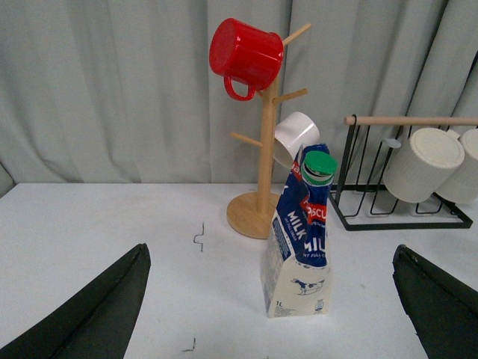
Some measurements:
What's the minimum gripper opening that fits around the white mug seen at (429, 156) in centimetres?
7.6
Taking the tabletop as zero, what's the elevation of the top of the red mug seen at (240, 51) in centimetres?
30.5
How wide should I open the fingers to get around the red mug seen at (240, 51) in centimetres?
9.2
